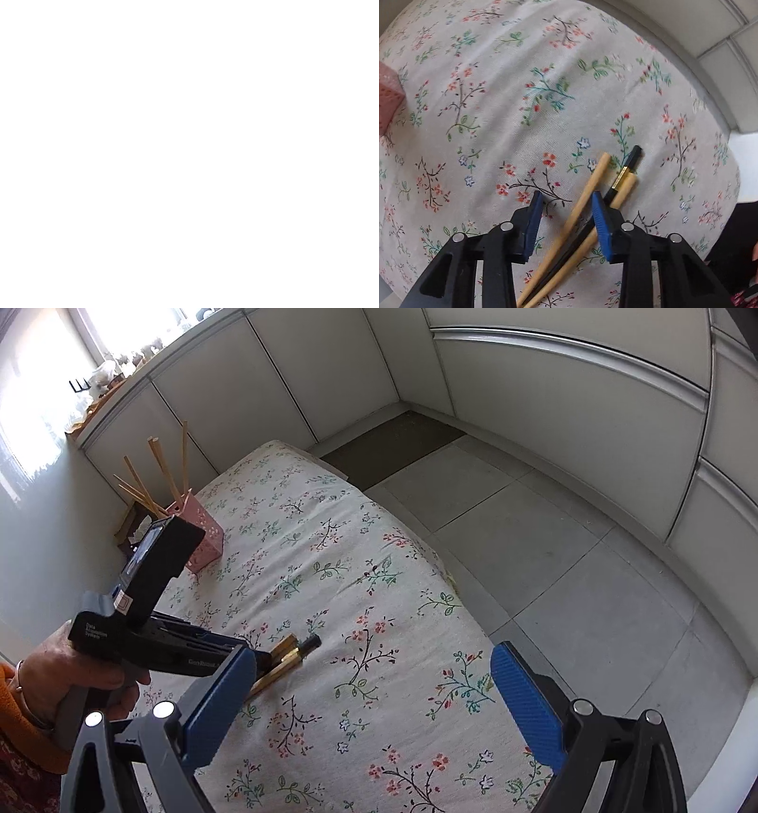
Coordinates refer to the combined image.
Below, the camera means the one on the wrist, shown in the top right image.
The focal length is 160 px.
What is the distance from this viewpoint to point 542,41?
128mm

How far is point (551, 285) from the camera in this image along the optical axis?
115 millimetres

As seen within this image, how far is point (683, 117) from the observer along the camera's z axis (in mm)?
137

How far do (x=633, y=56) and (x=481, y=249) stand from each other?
19.4 cm

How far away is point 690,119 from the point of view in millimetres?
138

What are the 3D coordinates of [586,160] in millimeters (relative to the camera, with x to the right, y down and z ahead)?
(14, 5, 128)

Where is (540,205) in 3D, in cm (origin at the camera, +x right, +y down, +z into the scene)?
(-2.0, 3.6, 11.1)

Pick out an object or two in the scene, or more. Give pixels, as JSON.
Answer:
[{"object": "gold band", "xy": [624, 170]}]

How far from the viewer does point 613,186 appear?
125 mm

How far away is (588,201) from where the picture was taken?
0.411 ft

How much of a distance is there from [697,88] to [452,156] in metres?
0.822

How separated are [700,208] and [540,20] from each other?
27.2 centimetres

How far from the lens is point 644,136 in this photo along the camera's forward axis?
132 millimetres

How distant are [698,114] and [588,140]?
0.136 m

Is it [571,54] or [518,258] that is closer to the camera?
[518,258]

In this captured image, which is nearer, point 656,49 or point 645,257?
point 645,257

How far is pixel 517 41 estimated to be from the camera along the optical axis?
0.127 meters

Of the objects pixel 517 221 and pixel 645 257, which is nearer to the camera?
pixel 645 257
